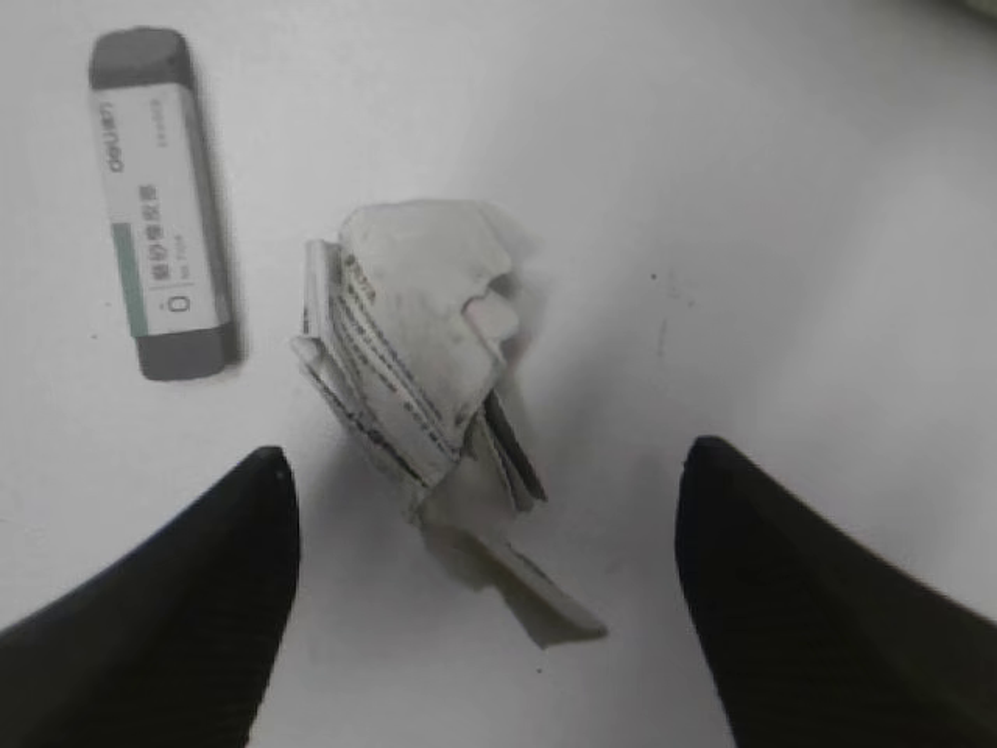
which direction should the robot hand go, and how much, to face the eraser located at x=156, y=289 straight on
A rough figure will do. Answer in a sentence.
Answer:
Getting the TCP in line with the eraser takes 2 inches to the left and 1 inch up.
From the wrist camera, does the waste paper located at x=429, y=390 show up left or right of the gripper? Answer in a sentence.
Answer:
To center on the waste paper, the arm must translate left.
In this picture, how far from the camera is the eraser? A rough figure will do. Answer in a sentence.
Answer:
From the lens, the eraser is about 5 inches away.
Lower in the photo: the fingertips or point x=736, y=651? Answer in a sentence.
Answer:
In the photo, point x=736, y=651 appears lower than the fingertips.
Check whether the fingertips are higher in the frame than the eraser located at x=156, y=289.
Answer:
No.
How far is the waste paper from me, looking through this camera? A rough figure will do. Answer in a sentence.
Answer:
The camera is separated from the waste paper by 6 inches.
